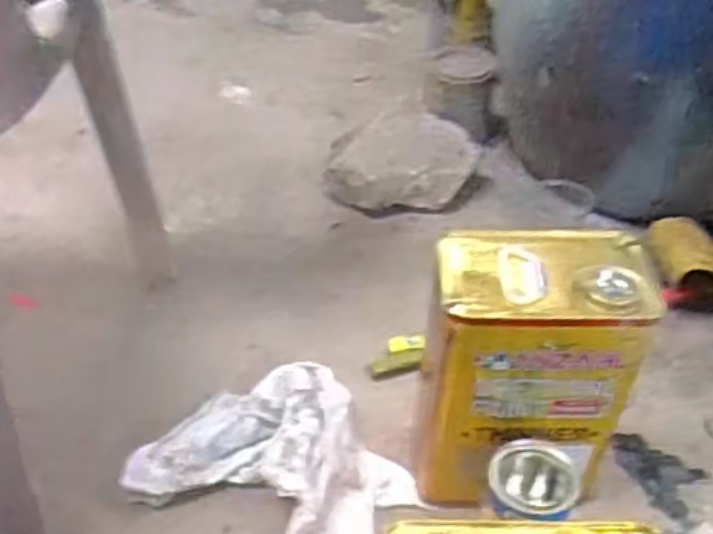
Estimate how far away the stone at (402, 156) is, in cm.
111.8
